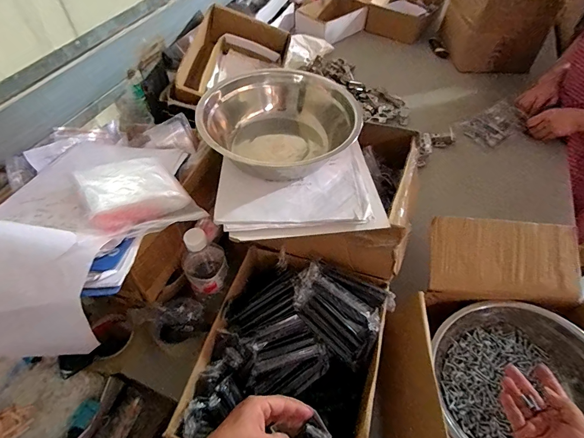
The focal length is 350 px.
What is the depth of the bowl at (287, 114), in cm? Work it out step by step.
Endpoints: (195, 124), (363, 124)
Real size ≈ 27.1 cm
Apparent size = 363 − 195 = 168 px
Depth = focal length × real size / apparent size = 350 × 27.1 / 168 = 56.5 cm
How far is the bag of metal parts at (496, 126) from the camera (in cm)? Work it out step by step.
Endpoints: (468, 138), (519, 110)
Real size ≈ 16.5 cm
Apparent size = √((519 − 468)² + (138 − 110)²) = 58 px
Depth = focal length × real size / apparent size = 350 × 16.5 / 58 = 99.6 cm
